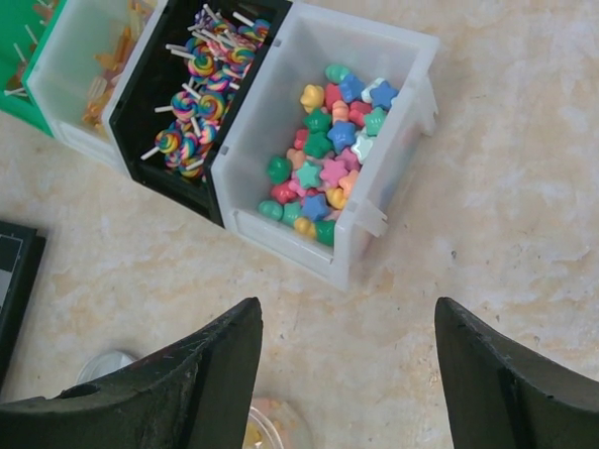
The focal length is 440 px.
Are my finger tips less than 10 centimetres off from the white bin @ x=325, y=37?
Nope
